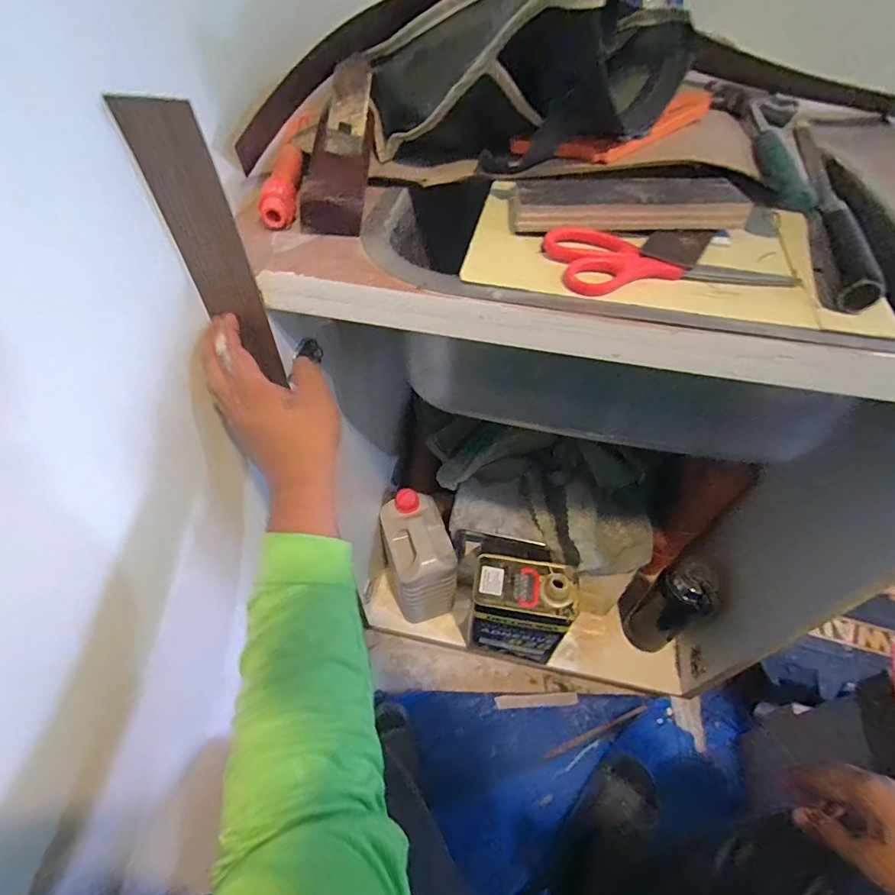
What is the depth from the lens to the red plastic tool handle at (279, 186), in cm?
42.0
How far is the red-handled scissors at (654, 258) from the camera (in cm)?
35.7
